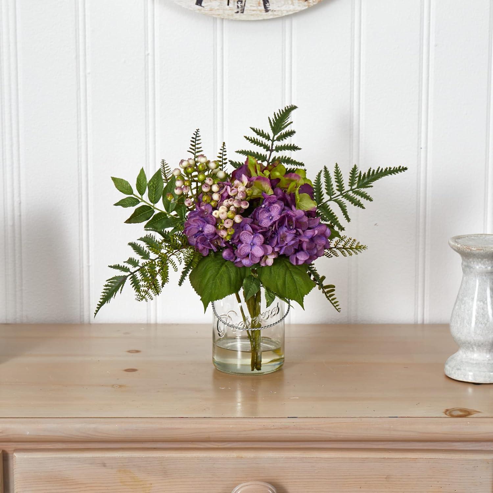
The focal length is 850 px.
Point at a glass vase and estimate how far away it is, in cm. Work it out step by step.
Position in the image: (248, 334)
Edges: (247, 373), (251, 296)
Size in pixels = sqrt((251 - 247)^2 + (373 - 296)^2) = 77 px
Actual size: about 9.8 cm
Depth = focal length * actual size / size in pixels = 850 * 9.8 / 77 = 108.2 cm
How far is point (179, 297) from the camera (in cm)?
131.4
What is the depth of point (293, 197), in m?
1.005
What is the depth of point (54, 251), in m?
1.310
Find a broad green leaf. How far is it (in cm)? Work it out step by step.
Position in the image: (216, 278)
Edges: (192, 284), (249, 270)
Size in pixels = sqrt((249 - 192)^2 + (284 - 270)^2) = 59 px
Actual size: about 6.9 cm
Depth = focal length * actual size / size in pixels = 850 * 6.9 / 59 = 99.4 cm
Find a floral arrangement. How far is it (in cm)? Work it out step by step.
Position in the image: (240, 223)
Edges: (109, 266), (405, 169)
Size in pixels = sqrt((405 - 109)^2 + (266 - 169)^2) = 311 px
Actual size: about 37.2 cm
Depth = focal length * actual size / size in pixels = 850 * 37.2 / 311 = 101.7 cm
